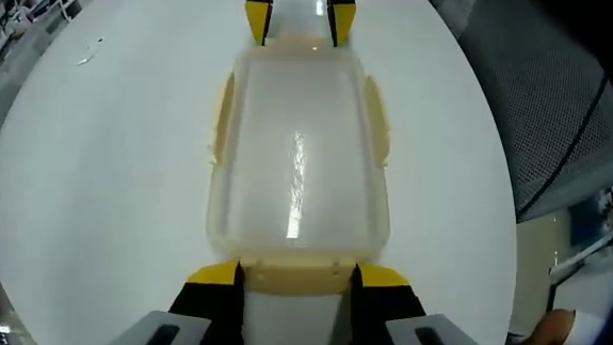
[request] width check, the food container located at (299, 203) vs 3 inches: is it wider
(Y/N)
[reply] Y
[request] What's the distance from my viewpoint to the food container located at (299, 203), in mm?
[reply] 134 millimetres
